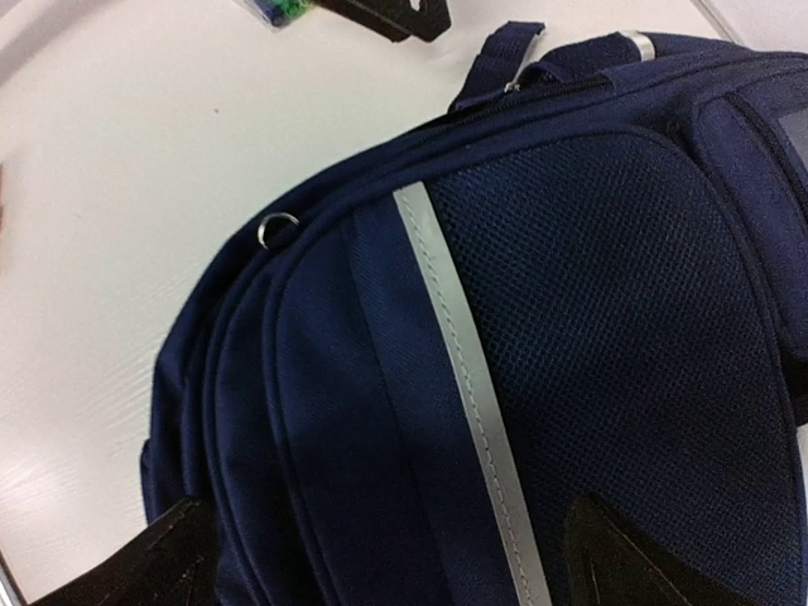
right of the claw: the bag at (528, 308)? yes
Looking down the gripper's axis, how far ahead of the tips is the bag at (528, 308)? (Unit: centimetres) 4.9 centimetres
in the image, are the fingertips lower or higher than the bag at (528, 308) lower
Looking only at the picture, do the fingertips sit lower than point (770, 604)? no
